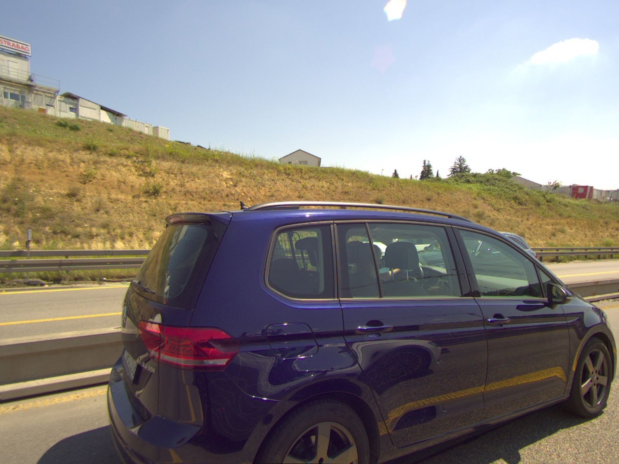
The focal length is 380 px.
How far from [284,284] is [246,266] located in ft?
1.44

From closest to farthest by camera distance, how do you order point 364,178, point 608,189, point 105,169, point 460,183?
point 105,169 → point 364,178 → point 460,183 → point 608,189

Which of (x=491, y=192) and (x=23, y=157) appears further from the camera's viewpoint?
(x=491, y=192)

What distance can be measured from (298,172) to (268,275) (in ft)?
81.2

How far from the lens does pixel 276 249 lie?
116 inches

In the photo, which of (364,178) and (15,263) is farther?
(364,178)

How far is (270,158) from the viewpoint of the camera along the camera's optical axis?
27.2 m

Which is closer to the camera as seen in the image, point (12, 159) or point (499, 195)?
point (12, 159)

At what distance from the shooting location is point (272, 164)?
26679 mm

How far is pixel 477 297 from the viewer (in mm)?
2580

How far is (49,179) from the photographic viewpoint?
16.7 metres

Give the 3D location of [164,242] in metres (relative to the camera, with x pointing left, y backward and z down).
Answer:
(0.61, -1.60, 0.04)

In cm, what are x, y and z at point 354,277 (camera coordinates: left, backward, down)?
(-24, -203, 23)

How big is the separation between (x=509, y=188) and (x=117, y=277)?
151ft

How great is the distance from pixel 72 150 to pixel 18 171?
3386mm

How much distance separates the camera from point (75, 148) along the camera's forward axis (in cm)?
1955

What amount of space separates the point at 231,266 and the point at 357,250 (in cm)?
74

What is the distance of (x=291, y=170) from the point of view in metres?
27.0

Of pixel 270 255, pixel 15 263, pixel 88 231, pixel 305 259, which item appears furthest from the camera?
pixel 88 231

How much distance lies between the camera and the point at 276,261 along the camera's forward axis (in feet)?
9.79

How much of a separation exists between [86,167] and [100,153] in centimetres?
184

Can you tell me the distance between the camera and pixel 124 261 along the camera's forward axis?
94.6 inches

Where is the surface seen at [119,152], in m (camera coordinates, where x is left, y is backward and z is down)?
(10.45, -20.69, -4.22)
